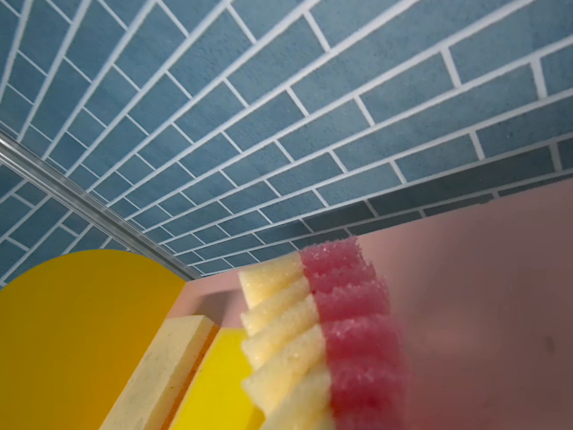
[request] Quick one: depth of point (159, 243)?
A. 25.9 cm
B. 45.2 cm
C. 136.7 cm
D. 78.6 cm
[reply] D.
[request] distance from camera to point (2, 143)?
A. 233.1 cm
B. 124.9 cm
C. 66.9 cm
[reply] C.
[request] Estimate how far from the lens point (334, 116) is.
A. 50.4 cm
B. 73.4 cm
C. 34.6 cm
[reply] C.
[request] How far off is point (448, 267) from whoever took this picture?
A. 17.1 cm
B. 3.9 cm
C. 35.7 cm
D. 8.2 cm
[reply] A.
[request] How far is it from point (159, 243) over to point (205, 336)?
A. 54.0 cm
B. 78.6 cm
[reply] A.
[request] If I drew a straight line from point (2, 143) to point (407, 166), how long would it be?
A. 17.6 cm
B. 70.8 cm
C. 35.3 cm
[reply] B.
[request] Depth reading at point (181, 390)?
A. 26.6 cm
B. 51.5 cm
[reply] A.
